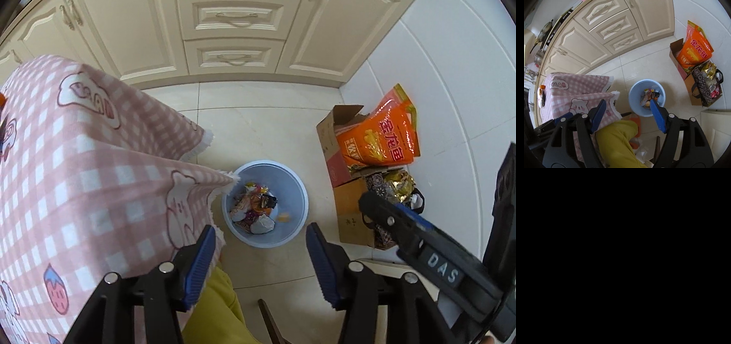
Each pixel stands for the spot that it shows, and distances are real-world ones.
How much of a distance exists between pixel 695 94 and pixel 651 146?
2.106 feet

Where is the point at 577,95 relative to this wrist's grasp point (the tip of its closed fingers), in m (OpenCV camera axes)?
(-0.164, 0.015, 0.087)

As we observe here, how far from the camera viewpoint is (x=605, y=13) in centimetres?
44.4

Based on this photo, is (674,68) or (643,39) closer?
(674,68)

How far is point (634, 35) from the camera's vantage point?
73.0 cm

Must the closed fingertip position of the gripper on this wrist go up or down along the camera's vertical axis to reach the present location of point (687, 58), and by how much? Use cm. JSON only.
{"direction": "up", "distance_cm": 20.1}

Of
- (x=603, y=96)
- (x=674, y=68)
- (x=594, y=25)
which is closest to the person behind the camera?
(x=603, y=96)

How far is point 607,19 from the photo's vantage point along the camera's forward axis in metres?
0.50

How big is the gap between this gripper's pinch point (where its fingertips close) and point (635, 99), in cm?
49.2

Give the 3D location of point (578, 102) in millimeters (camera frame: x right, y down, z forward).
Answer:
(-157, 72, 210)

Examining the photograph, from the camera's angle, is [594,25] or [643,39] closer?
[594,25]

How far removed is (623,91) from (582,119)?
2.621 ft

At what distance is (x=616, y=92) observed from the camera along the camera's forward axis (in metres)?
0.35

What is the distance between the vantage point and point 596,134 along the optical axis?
0.28m

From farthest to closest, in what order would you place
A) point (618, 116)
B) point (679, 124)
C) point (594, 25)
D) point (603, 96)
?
point (594, 25) > point (618, 116) > point (603, 96) > point (679, 124)

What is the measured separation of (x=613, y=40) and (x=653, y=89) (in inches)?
24.47

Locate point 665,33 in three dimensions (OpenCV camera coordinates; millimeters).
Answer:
(426, -531, 740)

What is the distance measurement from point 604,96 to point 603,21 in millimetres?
597

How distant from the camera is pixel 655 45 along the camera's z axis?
846 mm

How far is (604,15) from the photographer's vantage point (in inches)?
17.99

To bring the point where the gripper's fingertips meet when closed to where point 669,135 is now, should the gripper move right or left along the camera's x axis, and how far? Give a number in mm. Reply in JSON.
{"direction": "right", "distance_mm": 34}

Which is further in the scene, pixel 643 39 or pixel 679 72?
pixel 643 39

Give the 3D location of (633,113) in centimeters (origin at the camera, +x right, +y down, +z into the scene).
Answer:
(5.0, 32.9, 73.0)

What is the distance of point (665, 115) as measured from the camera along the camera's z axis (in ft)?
0.25

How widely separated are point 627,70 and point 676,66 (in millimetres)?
532

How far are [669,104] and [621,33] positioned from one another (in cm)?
80.9

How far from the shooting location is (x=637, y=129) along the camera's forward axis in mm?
545
